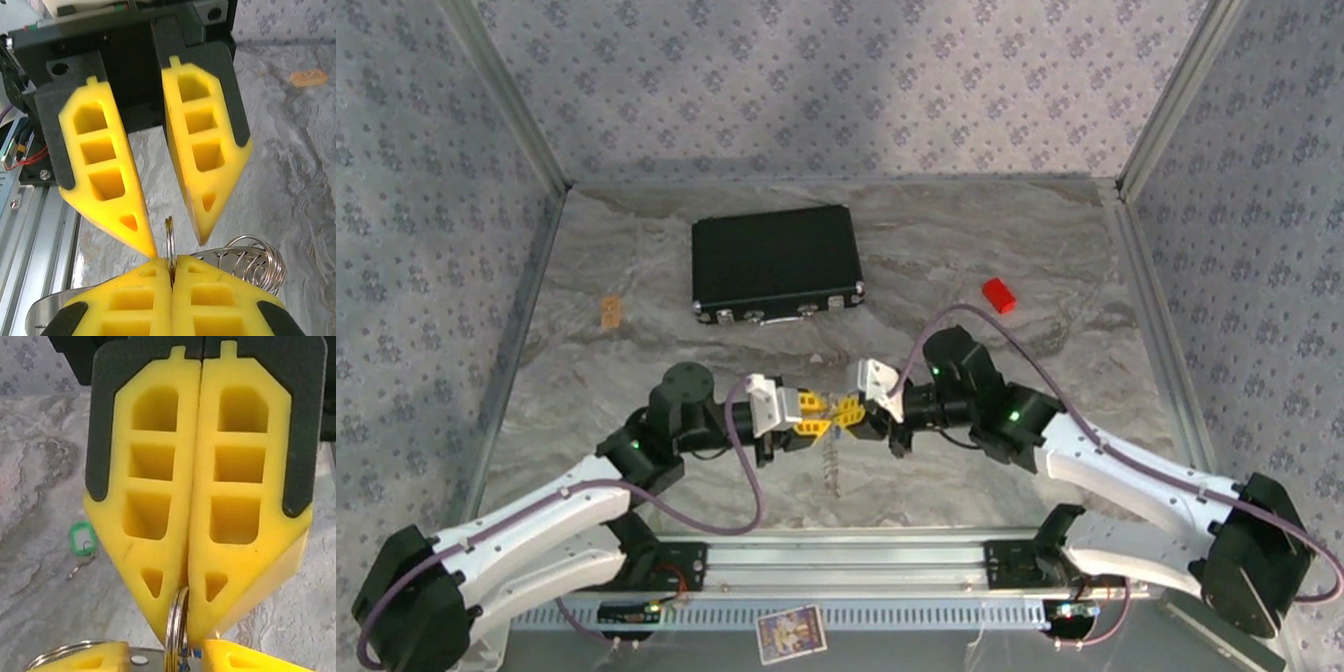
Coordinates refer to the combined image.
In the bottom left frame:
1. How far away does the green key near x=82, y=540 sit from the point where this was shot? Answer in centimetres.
41.2 cm.
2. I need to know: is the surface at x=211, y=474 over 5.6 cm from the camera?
Yes.
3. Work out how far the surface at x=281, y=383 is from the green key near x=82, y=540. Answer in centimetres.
34.2 cm.
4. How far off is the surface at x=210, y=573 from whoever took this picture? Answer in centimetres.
9.2 cm.
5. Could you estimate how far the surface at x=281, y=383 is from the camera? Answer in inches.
3.6 in.
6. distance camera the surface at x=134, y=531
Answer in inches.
4.0 in.
